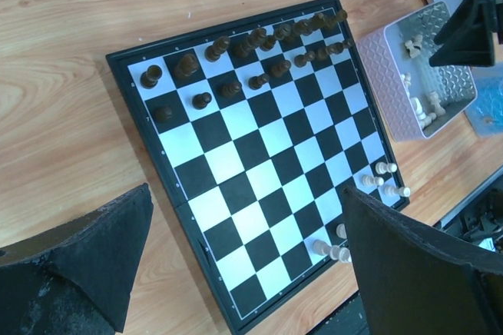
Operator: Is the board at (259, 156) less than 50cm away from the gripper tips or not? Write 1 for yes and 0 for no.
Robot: 1
